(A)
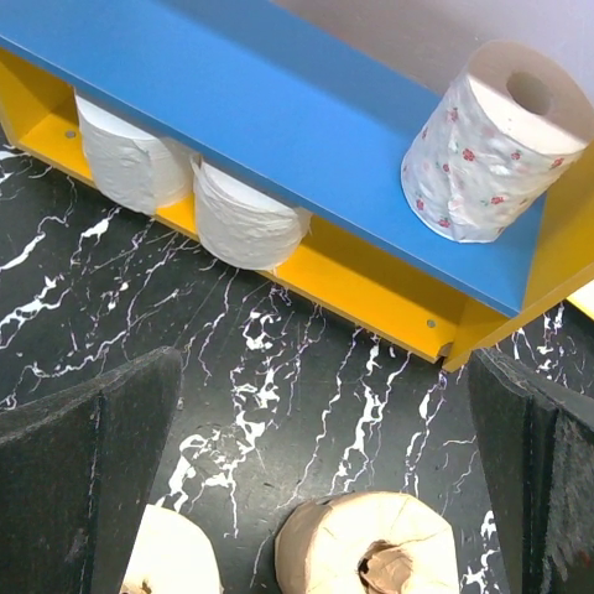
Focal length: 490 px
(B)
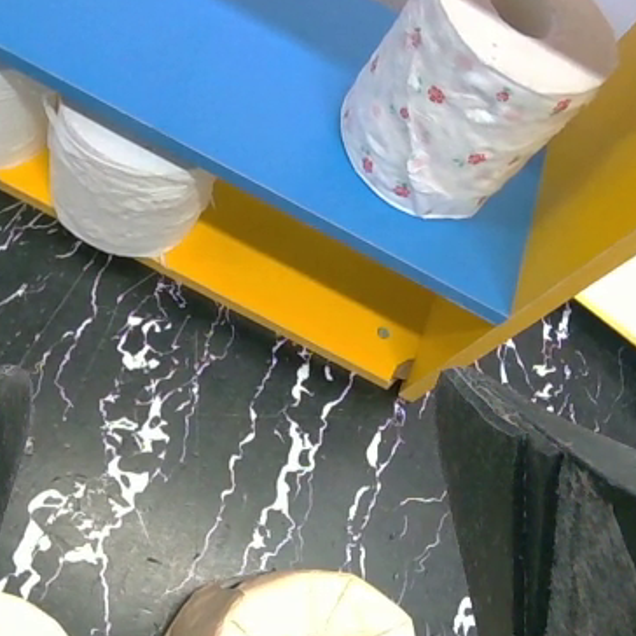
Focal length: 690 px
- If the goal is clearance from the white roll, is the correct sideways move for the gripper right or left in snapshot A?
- left
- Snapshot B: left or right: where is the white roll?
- right
